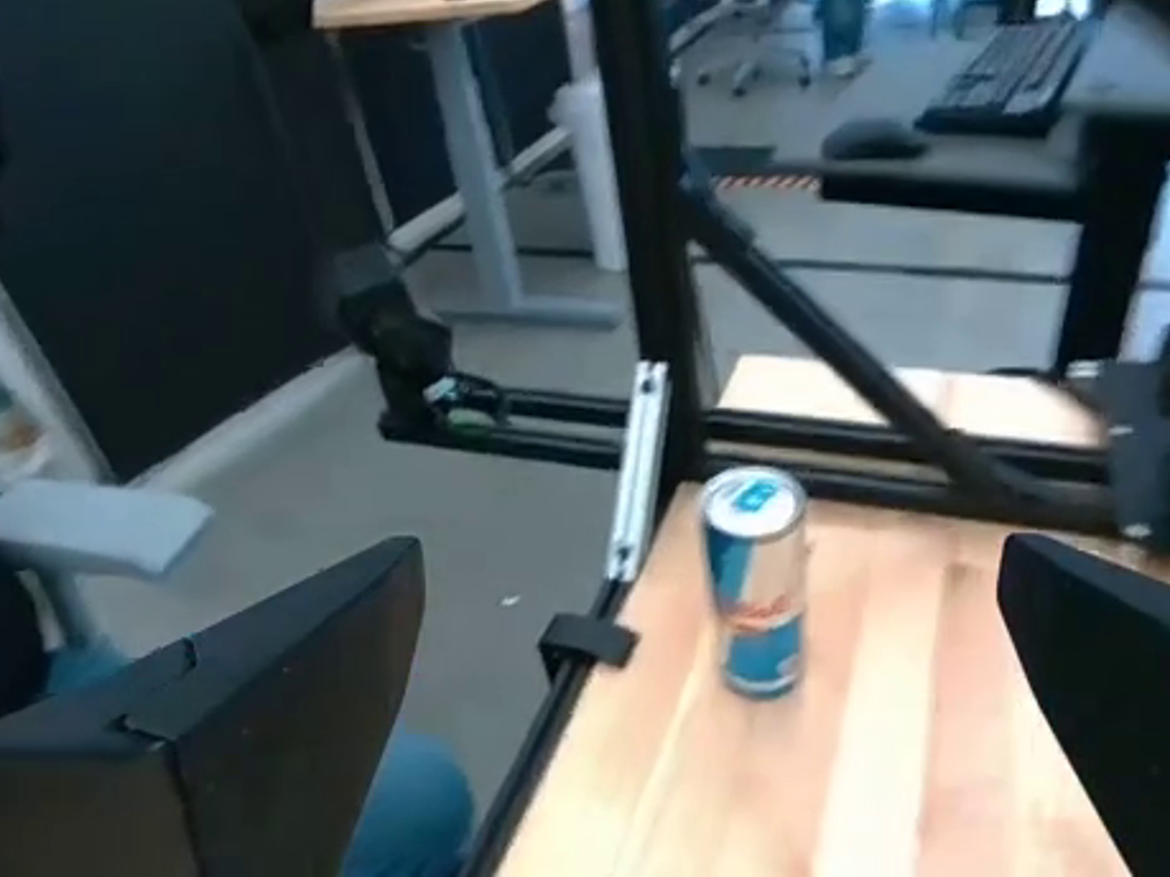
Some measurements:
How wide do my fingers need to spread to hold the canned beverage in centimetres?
4.7 centimetres
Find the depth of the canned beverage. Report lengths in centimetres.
42.1 centimetres
